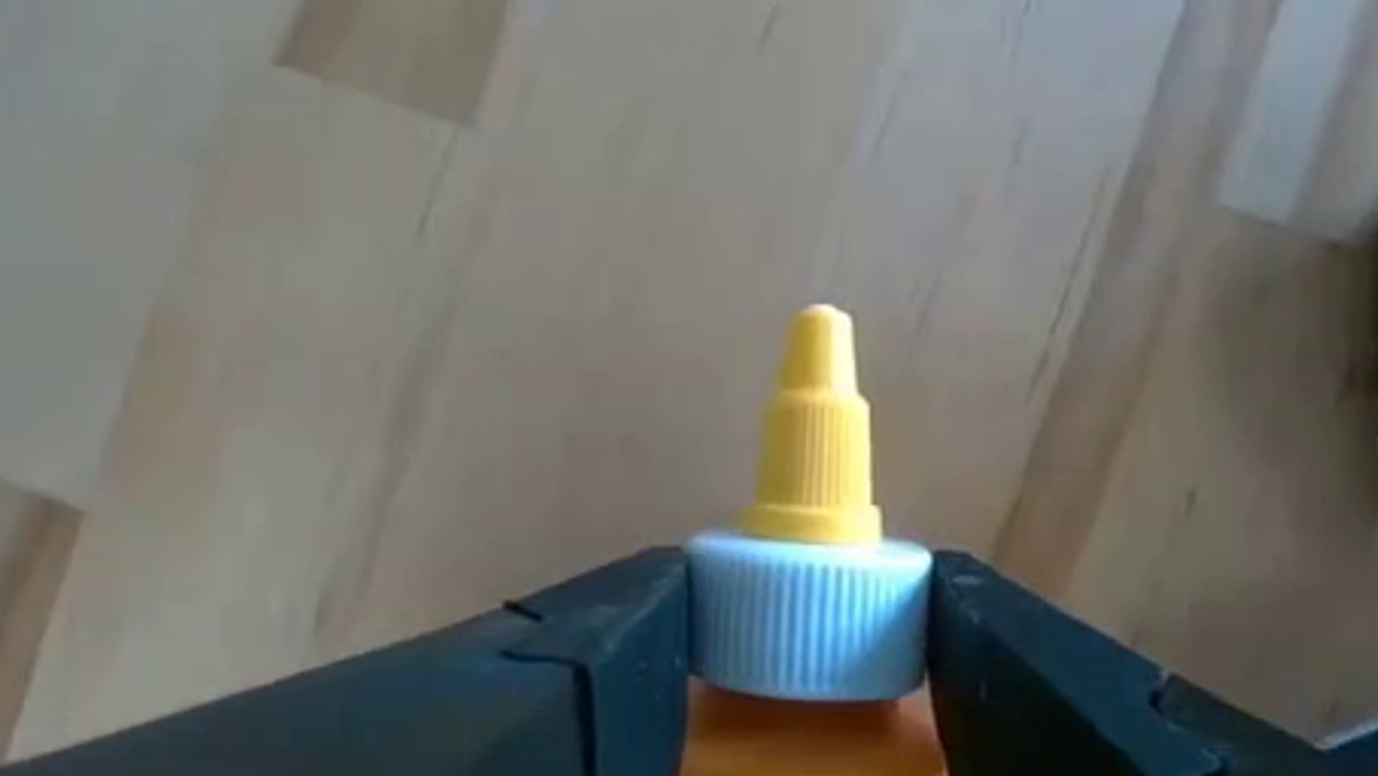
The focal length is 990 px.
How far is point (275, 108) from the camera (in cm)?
13.8
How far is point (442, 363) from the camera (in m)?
0.13
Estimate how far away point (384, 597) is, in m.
0.13
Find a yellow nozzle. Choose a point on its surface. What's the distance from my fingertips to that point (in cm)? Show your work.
Where the fingertips would meet: pixel (822, 587), depth ≈ 10.9 cm
Yellow nozzle: pixel (816, 467), depth ≈ 10.3 cm
Ahead = object depth - fingertip depth = 10.3 - 10.9 = -0.6 cm
Right of the fingertips ≈ -0.1 cm
Down from the fingertips ≈ -1.4 cm
Distance = √(ahead² + right² + down²) = √((-0.6)² + (-0.1)² + (-1.4)²) = 1.5 cm
